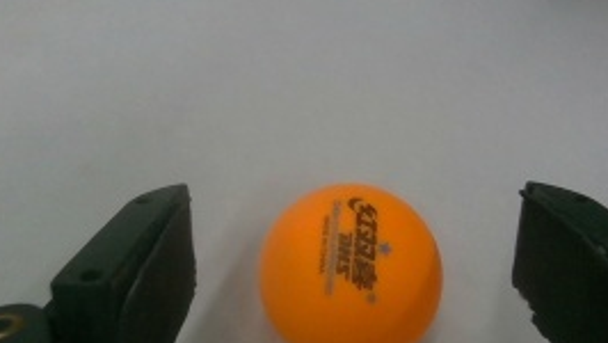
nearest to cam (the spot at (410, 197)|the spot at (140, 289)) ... The spot at (140, 289).
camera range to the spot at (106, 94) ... 0.16 m.
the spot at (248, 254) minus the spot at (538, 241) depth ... 0.04 m.
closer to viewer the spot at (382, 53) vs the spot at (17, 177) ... The spot at (17, 177).
